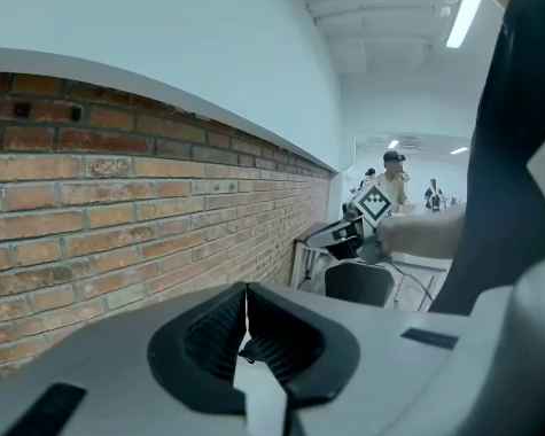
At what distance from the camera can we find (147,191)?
378 millimetres

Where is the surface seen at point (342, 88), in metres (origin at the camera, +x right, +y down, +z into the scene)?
(1.263, -2.110, 2.431)

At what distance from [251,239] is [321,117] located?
3.868 feet

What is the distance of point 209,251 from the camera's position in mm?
635

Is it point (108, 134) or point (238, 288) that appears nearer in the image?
point (238, 288)

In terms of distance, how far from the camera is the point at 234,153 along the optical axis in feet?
2.173

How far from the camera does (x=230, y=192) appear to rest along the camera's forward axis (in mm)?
683

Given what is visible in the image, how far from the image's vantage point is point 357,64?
79.30 inches

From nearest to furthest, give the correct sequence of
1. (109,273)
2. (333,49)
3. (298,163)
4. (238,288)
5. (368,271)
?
(238,288), (109,273), (368,271), (298,163), (333,49)

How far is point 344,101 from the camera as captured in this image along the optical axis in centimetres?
246.4

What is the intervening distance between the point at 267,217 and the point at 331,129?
139.0 cm

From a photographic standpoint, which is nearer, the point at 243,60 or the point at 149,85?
the point at 149,85

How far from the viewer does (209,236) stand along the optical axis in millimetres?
621

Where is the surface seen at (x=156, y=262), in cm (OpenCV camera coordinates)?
(-33.5, 14.0, 43.7)

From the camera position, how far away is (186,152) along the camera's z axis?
463 mm

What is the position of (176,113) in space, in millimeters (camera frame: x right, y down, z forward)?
(-271, -305, 396)

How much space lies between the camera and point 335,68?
202.0cm

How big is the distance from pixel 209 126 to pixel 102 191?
0.396m

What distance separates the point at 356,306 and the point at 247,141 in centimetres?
76.3

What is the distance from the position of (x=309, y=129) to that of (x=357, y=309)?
45.56 inches

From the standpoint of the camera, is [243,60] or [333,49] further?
[333,49]

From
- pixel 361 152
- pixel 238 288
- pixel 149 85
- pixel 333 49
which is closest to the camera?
pixel 238 288

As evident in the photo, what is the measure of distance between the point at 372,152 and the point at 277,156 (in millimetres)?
4979
